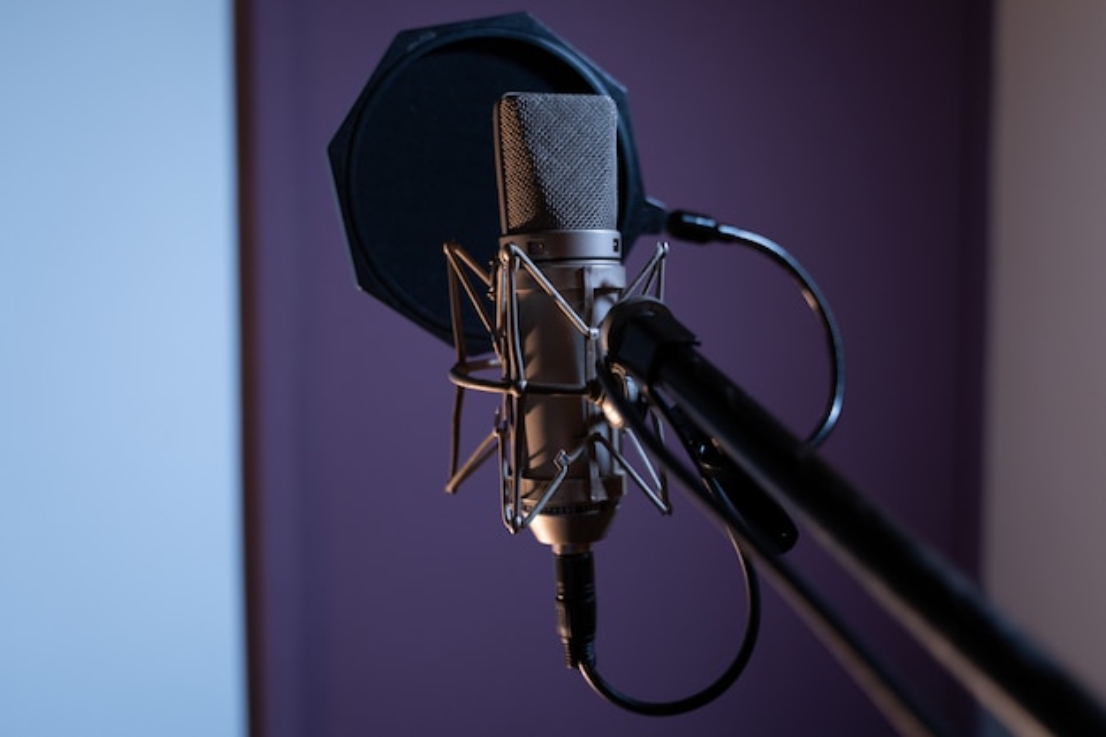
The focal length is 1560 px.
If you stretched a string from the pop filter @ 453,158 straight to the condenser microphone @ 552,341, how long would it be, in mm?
160 mm

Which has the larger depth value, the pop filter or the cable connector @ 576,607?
the pop filter

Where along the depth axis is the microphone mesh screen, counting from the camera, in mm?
699 mm

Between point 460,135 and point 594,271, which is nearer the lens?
point 594,271

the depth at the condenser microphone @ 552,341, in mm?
665 mm

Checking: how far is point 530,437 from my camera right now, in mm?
674 mm

